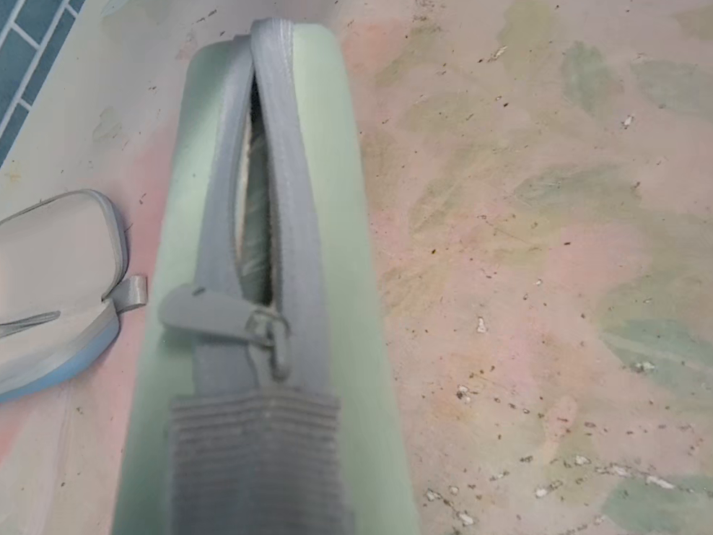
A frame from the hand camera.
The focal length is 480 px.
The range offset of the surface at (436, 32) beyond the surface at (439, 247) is 5.0 centimeters.
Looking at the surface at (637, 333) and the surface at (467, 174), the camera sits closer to the surface at (637, 333).
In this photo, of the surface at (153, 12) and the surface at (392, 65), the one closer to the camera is the surface at (392, 65).
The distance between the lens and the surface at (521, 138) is 27.4 centimeters.
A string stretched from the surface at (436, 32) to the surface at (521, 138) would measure 9.3 centimeters.
